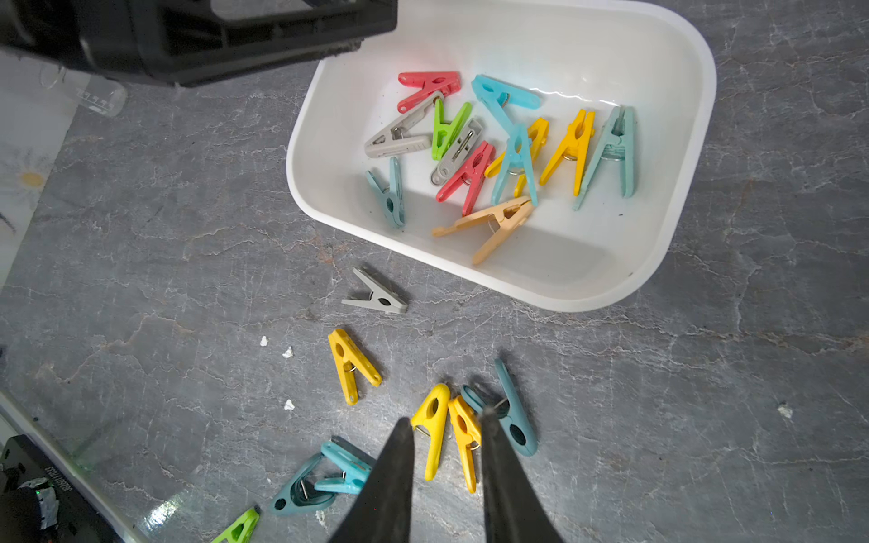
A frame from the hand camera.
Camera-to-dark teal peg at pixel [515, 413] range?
7.8 in
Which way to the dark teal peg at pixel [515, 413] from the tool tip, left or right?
Right
